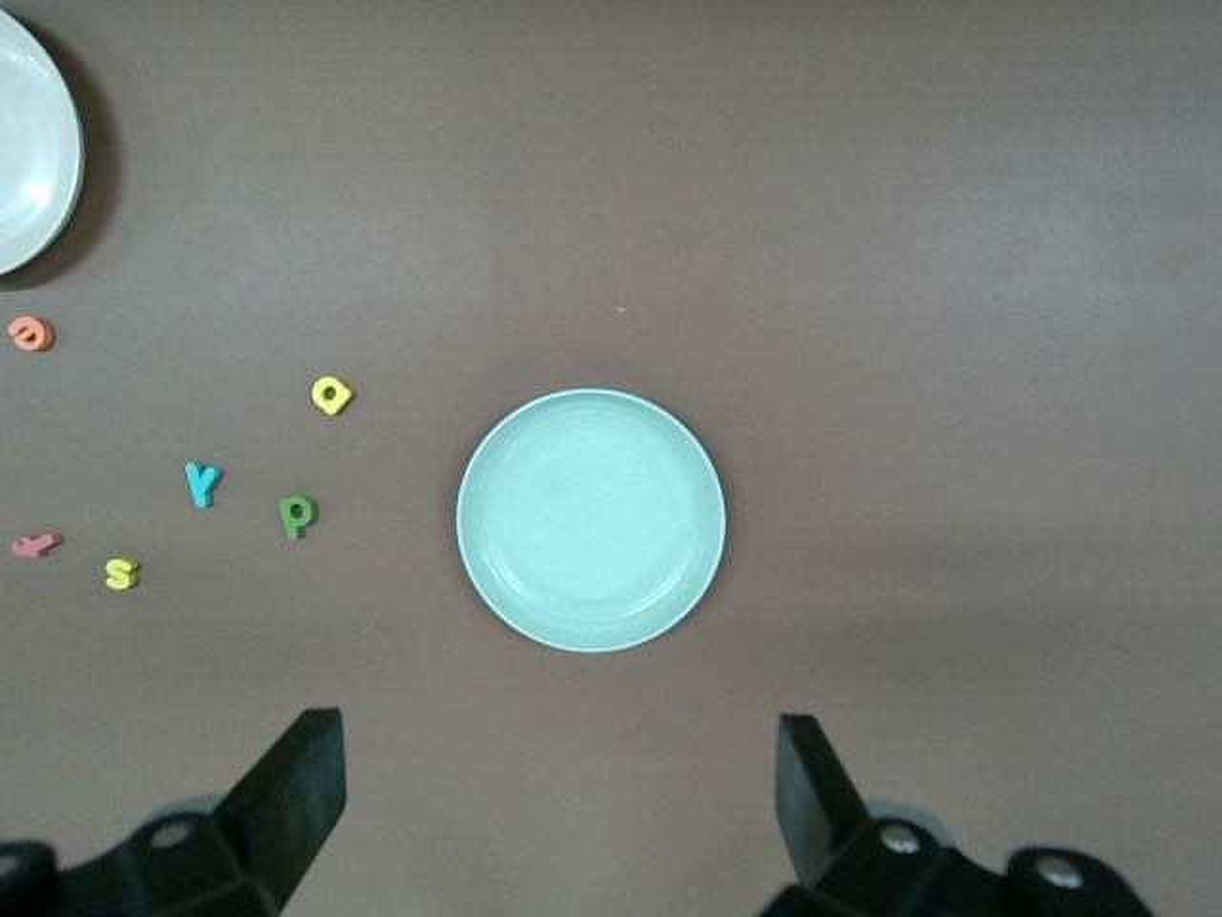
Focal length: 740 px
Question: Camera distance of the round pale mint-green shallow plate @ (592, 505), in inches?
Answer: around 22.3 in

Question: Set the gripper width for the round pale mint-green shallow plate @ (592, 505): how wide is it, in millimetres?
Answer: around 199 mm

